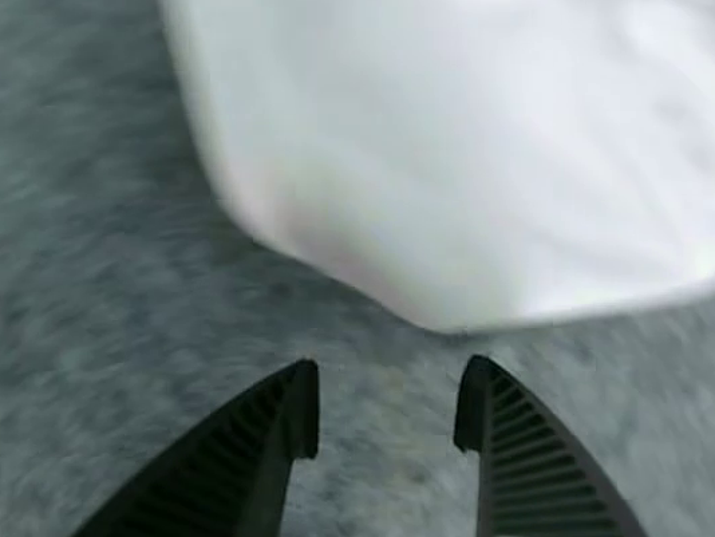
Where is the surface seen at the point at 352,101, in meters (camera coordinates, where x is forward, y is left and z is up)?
(0.130, 0.001, 0.036)

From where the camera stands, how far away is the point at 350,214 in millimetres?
131

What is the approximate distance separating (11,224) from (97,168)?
2.1 centimetres

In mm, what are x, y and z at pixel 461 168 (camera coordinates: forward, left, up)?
(133, -23, 22)

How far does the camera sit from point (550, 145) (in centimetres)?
13.4

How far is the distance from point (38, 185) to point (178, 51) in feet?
0.13

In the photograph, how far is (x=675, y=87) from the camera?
13.6 centimetres

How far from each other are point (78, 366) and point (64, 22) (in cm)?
7.2

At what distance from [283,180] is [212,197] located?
15mm

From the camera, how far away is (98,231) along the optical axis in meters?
0.13

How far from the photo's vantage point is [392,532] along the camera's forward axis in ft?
0.46

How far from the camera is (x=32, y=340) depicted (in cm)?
12.9

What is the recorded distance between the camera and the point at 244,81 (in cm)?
12.9

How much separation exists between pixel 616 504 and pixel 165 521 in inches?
2.49

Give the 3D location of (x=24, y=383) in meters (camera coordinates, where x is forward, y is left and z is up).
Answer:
(0.129, 0.069, -0.024)

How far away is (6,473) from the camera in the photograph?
0.13 m

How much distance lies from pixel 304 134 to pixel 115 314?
2.15 inches

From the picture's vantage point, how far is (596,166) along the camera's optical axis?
13.5 cm
